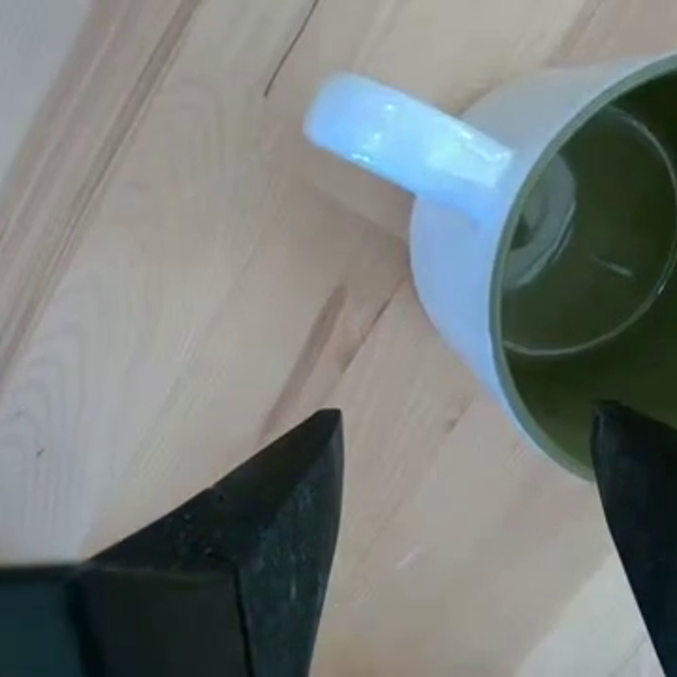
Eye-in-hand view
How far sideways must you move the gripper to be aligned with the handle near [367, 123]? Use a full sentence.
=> To line the gripper up with the handle near [367, 123], it needs to move 18 millimetres left.
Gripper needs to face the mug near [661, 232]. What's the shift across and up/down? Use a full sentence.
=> The lateral and vertical move bringing the gripper in line with the mug near [661, 232] is 75 millimetres right and 17 millimetres up.
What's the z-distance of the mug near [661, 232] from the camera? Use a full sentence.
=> The mug near [661, 232] has a depth from the camera of 205 millimetres.
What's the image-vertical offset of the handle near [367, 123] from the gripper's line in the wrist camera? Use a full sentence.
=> In the gripper frame, the vertical correction needed to align with the handle near [367, 123] is 53 millimetres up.
